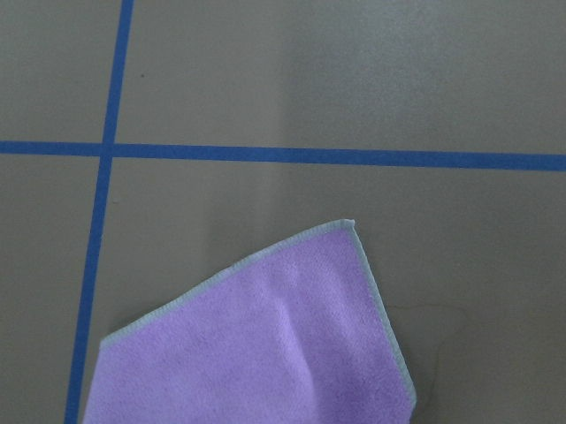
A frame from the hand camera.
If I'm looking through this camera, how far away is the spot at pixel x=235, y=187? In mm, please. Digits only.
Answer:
280
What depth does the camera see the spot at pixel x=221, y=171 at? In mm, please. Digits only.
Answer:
283
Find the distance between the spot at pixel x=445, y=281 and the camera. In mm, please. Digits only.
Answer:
247
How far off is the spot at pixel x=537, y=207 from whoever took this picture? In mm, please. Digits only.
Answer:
243
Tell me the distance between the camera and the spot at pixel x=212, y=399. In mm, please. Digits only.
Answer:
255
